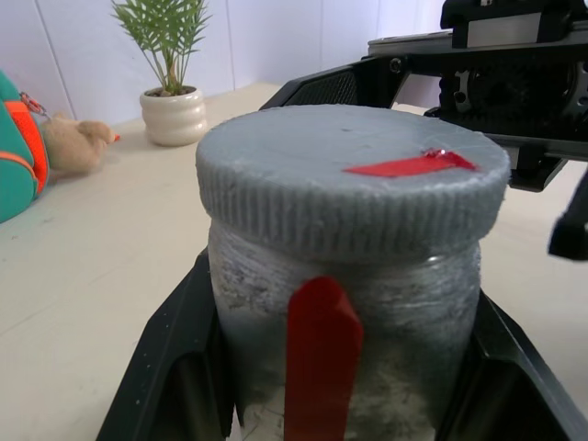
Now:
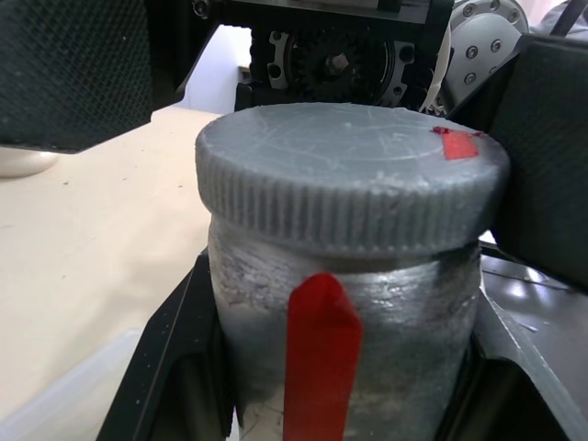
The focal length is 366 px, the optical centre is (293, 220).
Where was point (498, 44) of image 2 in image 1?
out of view
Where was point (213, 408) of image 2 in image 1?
on the gripper
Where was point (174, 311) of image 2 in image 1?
on the gripper
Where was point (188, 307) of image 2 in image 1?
on the gripper
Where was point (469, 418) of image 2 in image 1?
on the gripper
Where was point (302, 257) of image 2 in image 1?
moved
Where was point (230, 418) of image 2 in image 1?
on the gripper
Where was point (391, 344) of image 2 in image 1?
moved
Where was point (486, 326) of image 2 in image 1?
on the gripper
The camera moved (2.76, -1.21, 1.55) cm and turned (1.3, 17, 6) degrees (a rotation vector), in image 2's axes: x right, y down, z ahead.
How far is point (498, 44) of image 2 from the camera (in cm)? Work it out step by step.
In image 1: out of view, so can't triangulate
Depth by eye: about 18.4 cm
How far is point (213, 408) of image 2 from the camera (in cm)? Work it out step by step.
In image 1: it moves with the camera, so can't triangulate
Depth by eye: about 6.3 cm
